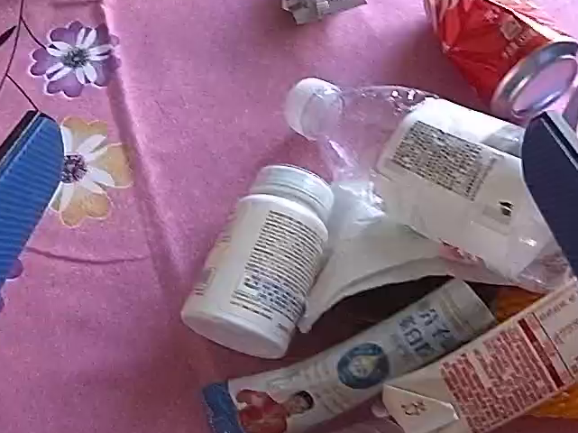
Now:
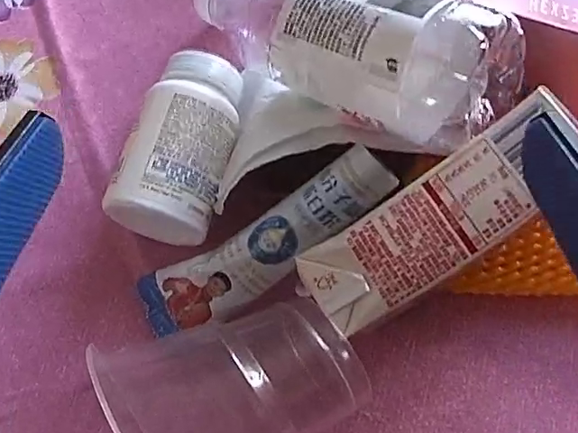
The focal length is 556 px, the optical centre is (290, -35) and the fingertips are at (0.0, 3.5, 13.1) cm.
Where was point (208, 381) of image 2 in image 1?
out of view
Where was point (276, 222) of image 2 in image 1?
[369, 349]
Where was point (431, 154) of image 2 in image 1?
[522, 289]
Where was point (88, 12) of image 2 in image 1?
[168, 102]
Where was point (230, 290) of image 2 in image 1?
[311, 409]
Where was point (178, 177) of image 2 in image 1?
[270, 296]
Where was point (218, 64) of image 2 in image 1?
[311, 181]
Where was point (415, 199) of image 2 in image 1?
[510, 336]
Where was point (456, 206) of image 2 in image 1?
[549, 343]
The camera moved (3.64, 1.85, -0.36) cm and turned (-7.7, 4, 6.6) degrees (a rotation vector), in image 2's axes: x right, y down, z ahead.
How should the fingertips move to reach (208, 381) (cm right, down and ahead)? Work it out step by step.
Match in image 1: out of view, so can't triangulate
Estimated depth: about 13.5 cm
Right of the camera: about -2.5 cm
Down from the camera: about 12.8 cm
From the fingertips = (right, down, depth) - fingertips = (-2.5, 12.8, 13.5) - (0.0, 3.5, 13.1) = (-2.5, 9.3, 0.4) cm
Would the fingertips close on that exact spot? no
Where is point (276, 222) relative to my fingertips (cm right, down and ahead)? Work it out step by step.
Match in image 1: (369, 349)
Lens distortion: too large to triangulate
Estimated depth: about 19.0 cm
Right of the camera: about -0.5 cm
Down from the camera: about 9.5 cm
From the fingertips = (right, down, depth) - fingertips = (-0.5, 9.5, 19.0) - (0.0, 3.5, 13.1) = (-0.5, 6.0, 5.9) cm
Would the fingertips close on that exact spot? no
